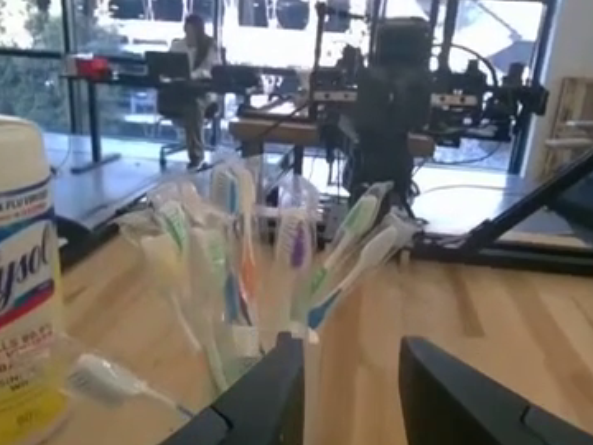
What is the lateral distance, with direction, from the gripper tips to the toothbrush at (382, 243)? [inches]
right by 1.5 inches
distance camera the toothbrush at (382, 243)
[inches]
around 13.9 inches
